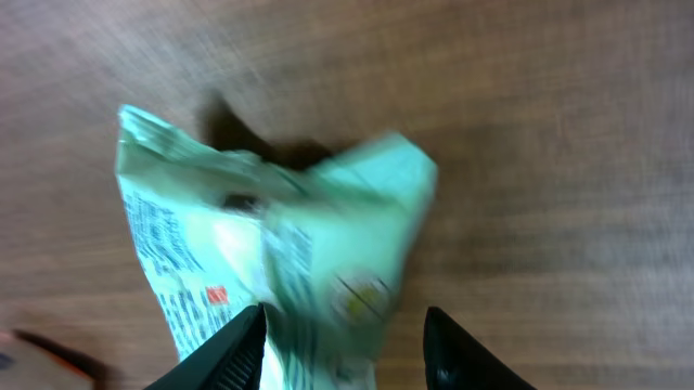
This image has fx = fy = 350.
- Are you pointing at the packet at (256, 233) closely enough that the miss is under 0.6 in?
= no
